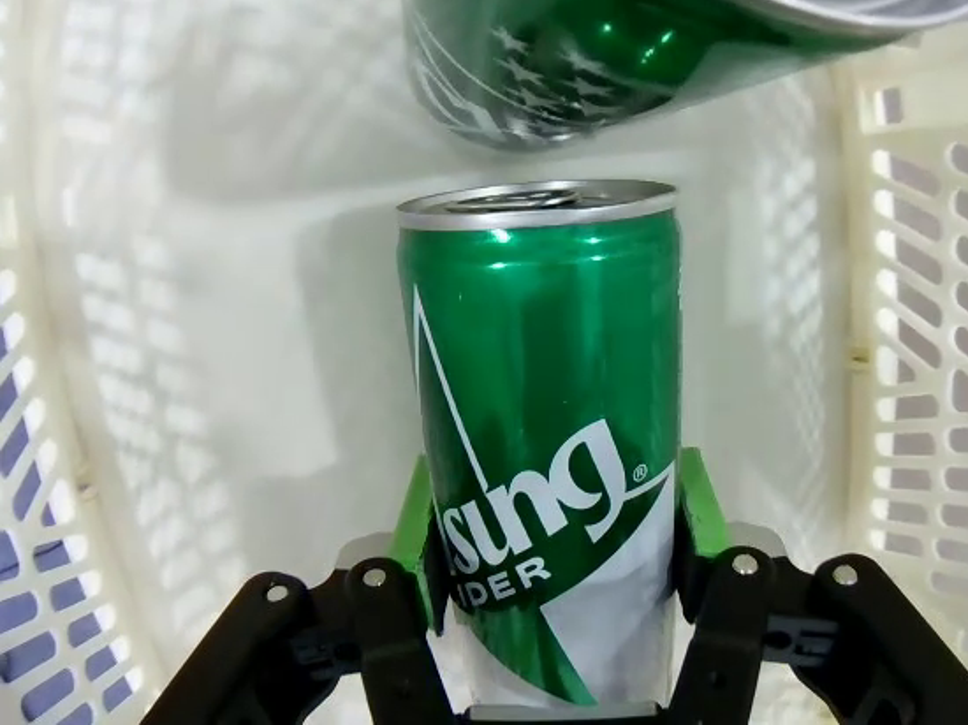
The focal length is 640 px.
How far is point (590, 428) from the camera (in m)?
0.101
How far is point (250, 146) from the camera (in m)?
0.144
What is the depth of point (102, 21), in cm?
12.8
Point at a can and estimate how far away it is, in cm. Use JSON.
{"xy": [541, 285], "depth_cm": 9.4}
